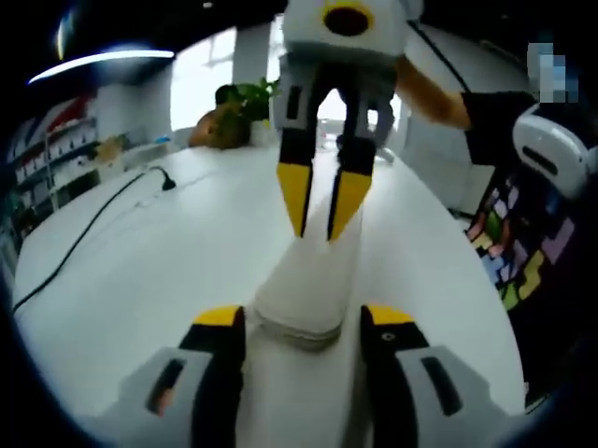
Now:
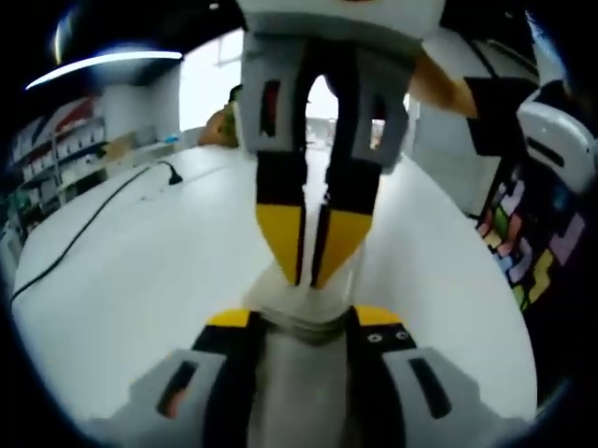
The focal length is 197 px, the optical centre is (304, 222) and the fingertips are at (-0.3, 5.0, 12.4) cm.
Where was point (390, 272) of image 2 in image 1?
[382, 274]
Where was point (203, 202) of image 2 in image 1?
[197, 207]
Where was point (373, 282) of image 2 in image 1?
[366, 284]
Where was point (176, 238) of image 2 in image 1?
[174, 248]
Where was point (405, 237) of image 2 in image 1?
[395, 238]
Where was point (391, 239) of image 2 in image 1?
[383, 240]
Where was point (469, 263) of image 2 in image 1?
[457, 263]
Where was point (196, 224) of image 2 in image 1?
[193, 233]
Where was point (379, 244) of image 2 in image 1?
[372, 245]
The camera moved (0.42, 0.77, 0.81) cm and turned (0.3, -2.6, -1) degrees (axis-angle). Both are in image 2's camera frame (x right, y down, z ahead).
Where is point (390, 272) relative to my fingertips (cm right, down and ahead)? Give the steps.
In image 1: (382, 274)
Lens distortion: small
With the camera's turn undone = (382, 274) rotated by (-0.3, 2.6, 1) degrees = (392, 278)
Parallax in y = 278 - 272 = 6 px, too small to triangulate
Depth ≈ 16.1 cm
Right of the camera ≈ 7.7 cm
Down from the camera ≈ 4.4 cm
From the fingertips = (right, down, depth) - fingertips = (7.7, 4.4, 16.1) - (-0.3, 5.0, 12.4) = (8.0, -0.6, 3.7) cm
Would closing now pinch that exact spot? no
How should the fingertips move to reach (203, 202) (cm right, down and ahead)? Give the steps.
In image 1: (197, 207)
Lens distortion: too large to triangulate
Depth ≈ 28.3 cm
Right of the camera ≈ -16.2 cm
Down from the camera ≈ -3.3 cm
From the fingertips = (right, down, depth) - fingertips = (-16.2, -3.3, 28.3) - (-0.3, 5.0, 12.4) = (-15.9, -8.3, 15.9) cm
Would closing now pinch that exact spot? no
